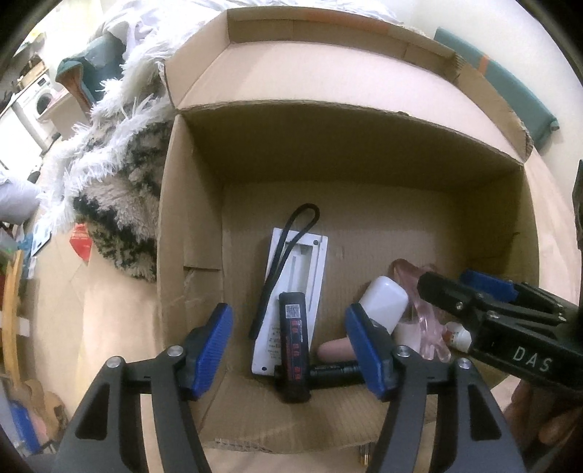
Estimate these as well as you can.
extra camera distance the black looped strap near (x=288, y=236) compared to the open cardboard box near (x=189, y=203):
5.9 cm
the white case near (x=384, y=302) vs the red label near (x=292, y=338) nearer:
the red label
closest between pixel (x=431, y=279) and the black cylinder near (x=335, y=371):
pixel (x=431, y=279)
